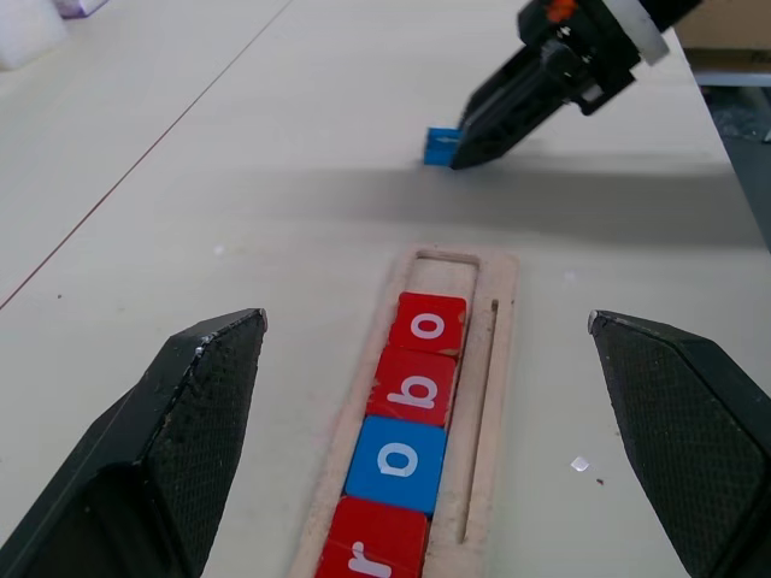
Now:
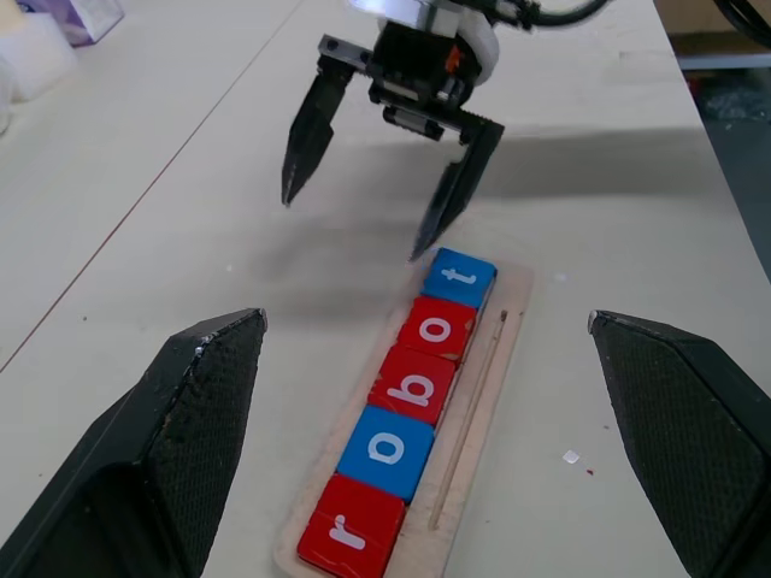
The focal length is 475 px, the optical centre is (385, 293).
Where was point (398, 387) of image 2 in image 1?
[398, 391]
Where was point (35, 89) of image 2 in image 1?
[16, 60]
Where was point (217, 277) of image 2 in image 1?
[201, 266]
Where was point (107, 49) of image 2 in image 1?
[100, 24]
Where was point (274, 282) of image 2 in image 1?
[263, 274]
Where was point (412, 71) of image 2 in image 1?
moved
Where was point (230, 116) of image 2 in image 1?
[224, 98]
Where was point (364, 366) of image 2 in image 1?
[359, 370]
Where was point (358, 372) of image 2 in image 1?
[352, 377]
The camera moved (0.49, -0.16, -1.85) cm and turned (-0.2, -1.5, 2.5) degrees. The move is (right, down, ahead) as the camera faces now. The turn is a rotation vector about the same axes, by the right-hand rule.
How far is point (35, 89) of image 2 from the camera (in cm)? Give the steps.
In image 1: (16, 60)
Lens distortion: too large to triangulate
Depth by eye: about 42.9 cm
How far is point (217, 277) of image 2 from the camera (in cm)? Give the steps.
In image 1: (201, 266)
Lens distortion: small
With the camera's turn undone = (201, 266) rotated by (0.2, 1.5, -2.5) degrees = (214, 272)
Disparity in y = 272 - 277 = -5 px, too small to triangulate
Depth by eye: about 25.7 cm
